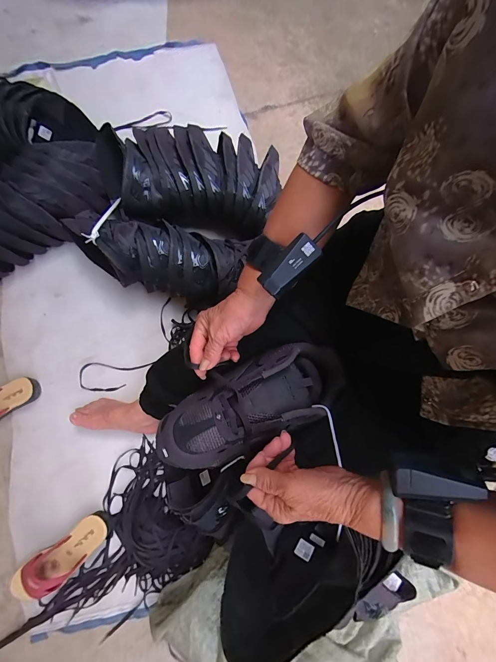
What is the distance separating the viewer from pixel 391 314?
1.071 ft

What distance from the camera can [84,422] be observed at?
2.258ft

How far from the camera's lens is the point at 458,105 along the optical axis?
0.175m

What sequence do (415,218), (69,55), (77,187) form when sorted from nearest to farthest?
(415,218) → (77,187) → (69,55)

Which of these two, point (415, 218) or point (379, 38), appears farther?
point (379, 38)

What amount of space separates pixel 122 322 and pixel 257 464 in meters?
0.625

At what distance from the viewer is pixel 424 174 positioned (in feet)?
0.687

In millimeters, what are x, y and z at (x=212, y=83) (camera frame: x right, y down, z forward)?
(-129, -909, 1090)

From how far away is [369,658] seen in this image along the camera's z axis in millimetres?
618

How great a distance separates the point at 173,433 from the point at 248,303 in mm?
188

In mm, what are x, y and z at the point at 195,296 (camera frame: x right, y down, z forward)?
(-126, -84, 716)

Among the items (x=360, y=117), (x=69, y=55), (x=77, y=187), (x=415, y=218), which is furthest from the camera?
(x=69, y=55)

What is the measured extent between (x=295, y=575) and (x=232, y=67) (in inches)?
56.78

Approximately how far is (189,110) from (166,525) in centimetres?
126.8

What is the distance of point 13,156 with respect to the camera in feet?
2.572

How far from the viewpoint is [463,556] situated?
237 mm

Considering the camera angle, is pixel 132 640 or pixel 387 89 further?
pixel 132 640

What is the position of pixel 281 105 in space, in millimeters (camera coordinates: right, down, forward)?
(113, -771, 1013)

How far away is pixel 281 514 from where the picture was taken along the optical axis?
29.6cm

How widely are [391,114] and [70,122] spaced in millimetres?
1004

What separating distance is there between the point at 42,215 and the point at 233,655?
98.0cm

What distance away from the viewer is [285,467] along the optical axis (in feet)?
1.176

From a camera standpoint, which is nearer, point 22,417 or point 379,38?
point 22,417
